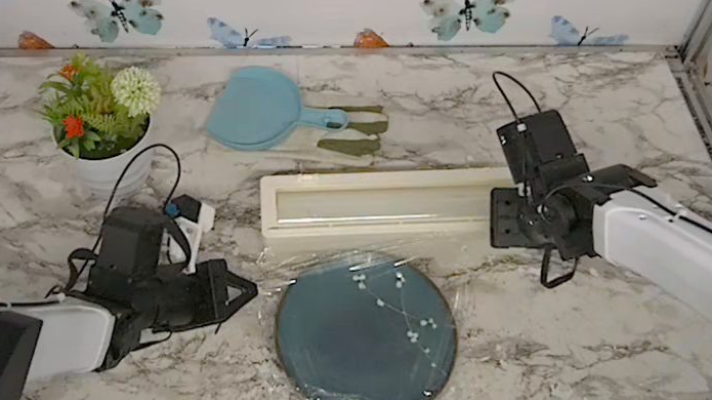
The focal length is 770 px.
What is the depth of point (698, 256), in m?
0.554
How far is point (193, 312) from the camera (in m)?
0.834
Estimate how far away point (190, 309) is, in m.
0.829
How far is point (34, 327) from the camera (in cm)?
51.0
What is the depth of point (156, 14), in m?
1.223
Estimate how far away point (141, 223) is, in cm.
77.0
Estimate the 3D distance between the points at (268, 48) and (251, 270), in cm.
41.7
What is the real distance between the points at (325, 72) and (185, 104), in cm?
22.4
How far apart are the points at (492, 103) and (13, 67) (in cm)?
74.5
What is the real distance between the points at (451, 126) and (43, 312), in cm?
71.3
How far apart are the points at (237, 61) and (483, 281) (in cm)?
51.2
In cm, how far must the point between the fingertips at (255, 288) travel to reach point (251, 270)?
6.7
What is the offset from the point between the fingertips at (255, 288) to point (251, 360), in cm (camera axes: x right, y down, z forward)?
-0.4, 8.3, -1.1
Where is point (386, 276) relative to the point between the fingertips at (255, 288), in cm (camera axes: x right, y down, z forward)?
16.1, -0.9, 3.1
